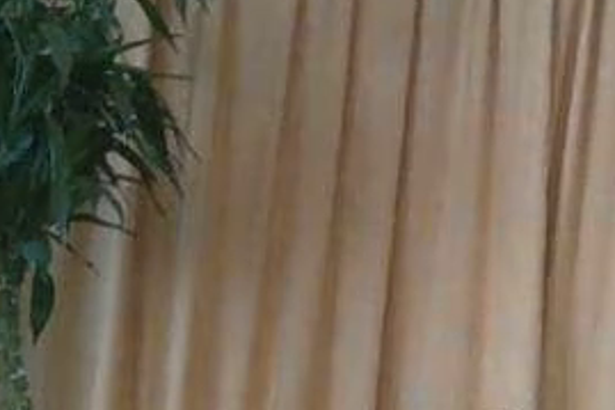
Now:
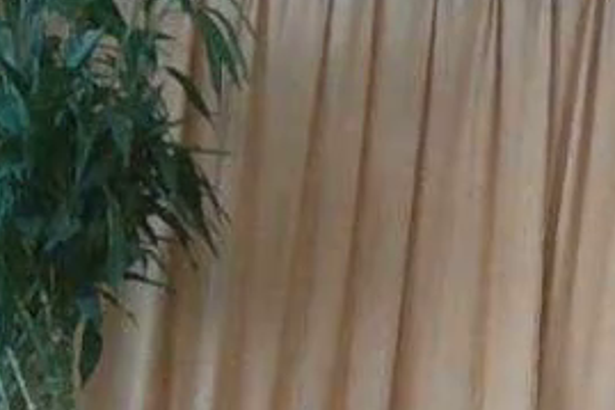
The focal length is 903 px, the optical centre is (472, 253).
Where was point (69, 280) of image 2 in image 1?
[11, 221]
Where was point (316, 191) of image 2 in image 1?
[297, 127]
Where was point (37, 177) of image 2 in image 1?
out of view
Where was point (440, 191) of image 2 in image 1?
[432, 126]
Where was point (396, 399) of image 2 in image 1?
[387, 354]
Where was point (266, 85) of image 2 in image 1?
[240, 12]
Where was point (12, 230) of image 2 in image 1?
out of view
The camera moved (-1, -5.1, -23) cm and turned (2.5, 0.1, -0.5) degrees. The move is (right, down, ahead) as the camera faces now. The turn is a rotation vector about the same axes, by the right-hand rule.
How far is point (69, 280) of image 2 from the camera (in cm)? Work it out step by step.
Same point in image 1: (11, 221)
Lens distortion: small
With the camera's turn undone = (11, 221) rotated by (-2.5, -0.1, 0.5) degrees = (9, 256)
Parallax in x = 9 - 69 = -60 px
Pixels from centre = 9 - 472 = -463 px
Depth = (focal length * move right - pixels from centre * move ahead) / parallax = (903 * (-1) - (-463) * (-23)) / (-60) = (-903 - 10649) / (-60) = -11552 / (-60) = 192.5 cm
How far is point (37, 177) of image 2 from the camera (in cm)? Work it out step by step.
Same point in image 1: out of view, so can't triangulate
Depth ~ 184.0 cm
